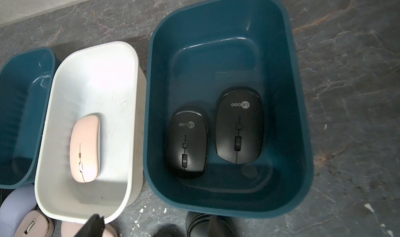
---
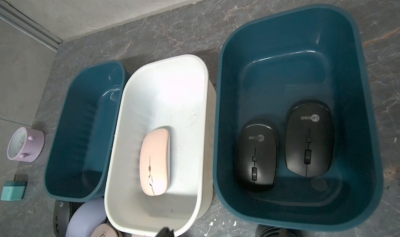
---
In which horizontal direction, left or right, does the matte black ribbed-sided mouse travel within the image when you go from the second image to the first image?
left

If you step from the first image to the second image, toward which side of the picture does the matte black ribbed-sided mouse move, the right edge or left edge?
right edge

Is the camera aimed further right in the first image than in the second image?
yes

